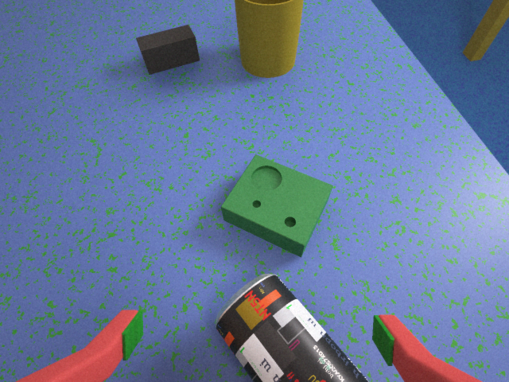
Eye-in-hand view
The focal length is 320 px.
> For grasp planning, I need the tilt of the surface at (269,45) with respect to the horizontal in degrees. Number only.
88
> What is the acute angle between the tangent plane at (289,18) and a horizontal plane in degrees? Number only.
89
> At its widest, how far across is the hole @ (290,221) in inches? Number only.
0.4
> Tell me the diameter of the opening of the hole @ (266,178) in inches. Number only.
1.0
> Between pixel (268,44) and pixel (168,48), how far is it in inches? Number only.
4.7
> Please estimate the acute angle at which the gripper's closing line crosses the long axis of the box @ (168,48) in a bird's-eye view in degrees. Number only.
24
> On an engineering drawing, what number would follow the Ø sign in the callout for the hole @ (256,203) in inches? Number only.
0.3
